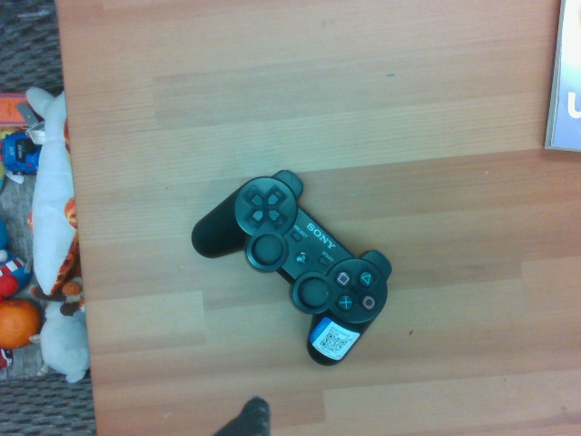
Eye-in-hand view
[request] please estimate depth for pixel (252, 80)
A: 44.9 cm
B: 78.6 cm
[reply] A
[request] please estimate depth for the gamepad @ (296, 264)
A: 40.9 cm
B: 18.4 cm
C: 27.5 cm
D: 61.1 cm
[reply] A
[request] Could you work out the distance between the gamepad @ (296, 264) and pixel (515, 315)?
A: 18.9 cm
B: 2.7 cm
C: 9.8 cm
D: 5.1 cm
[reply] A
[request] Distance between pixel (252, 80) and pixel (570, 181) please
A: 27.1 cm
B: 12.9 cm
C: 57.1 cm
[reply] A
